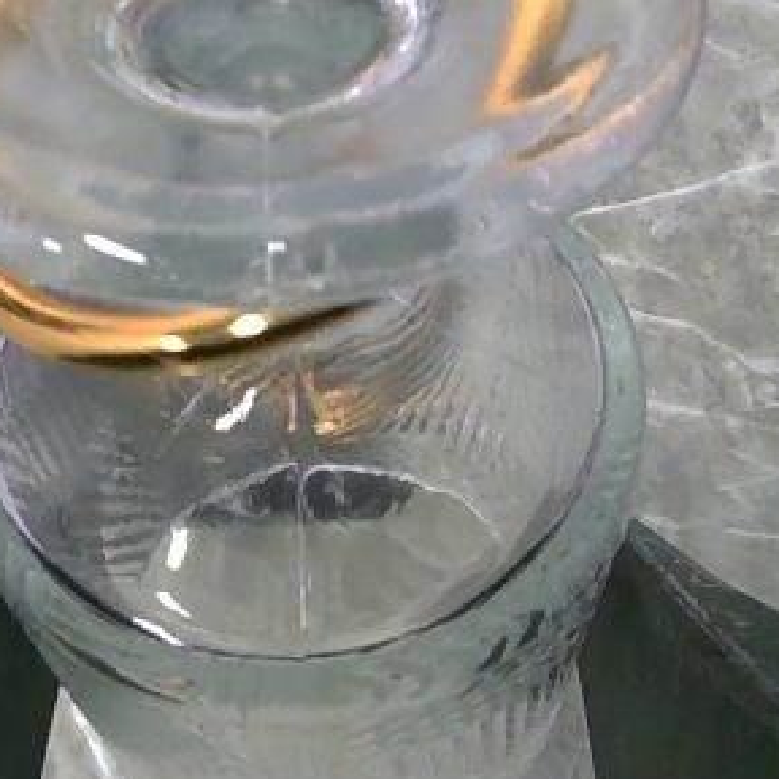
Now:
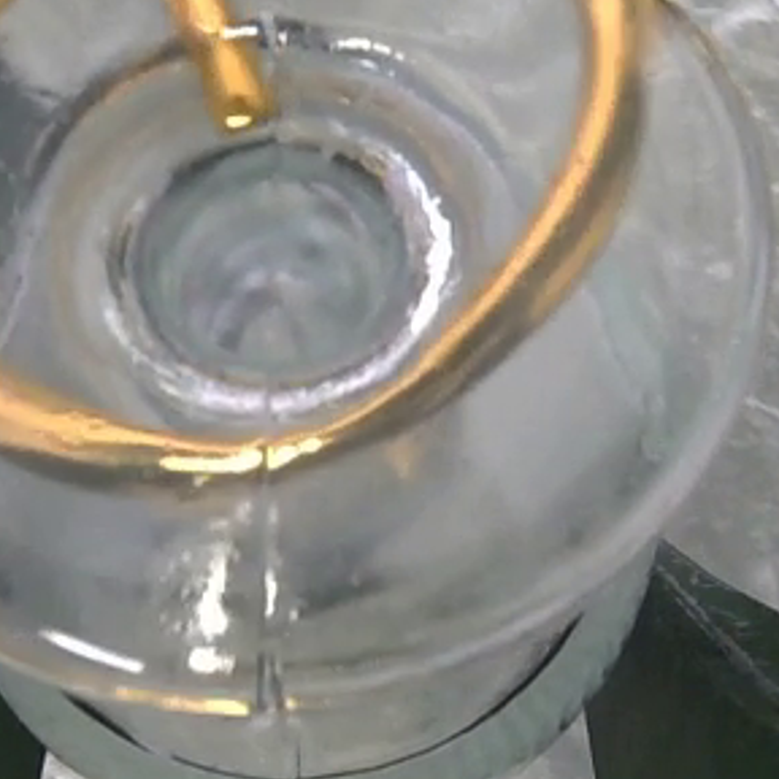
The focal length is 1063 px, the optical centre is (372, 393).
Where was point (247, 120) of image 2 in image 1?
moved
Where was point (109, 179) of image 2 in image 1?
moved
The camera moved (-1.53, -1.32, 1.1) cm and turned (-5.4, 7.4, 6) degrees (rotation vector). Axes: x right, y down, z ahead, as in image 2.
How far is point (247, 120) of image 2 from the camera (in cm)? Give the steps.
In image 1: it moved, so can't triangulate
Depth by eye ≈ 9.3 cm
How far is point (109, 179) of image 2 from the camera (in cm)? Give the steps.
In image 1: it moved, so can't triangulate
Depth by eye ≈ 9.2 cm
